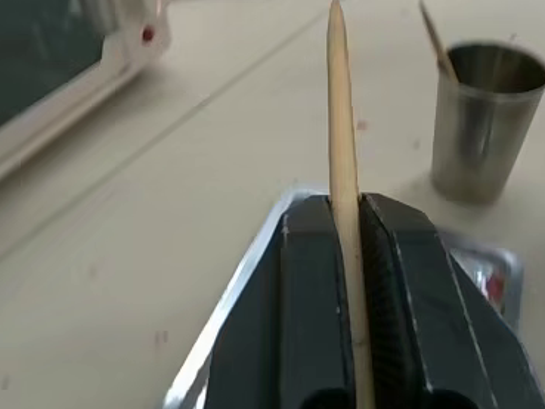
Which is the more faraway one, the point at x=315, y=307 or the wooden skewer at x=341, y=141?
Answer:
The wooden skewer at x=341, y=141, I'd say.
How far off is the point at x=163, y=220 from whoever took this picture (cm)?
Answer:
It's 34.4 centimeters away.
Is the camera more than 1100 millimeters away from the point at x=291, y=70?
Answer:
No
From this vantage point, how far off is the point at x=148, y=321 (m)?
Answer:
Roughly 0.292 meters from the viewpoint.
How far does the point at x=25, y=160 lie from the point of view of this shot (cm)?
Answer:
Roughly 38.6 centimeters from the viewpoint.
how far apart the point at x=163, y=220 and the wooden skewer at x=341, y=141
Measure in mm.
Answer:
It comes to 248 millimeters.
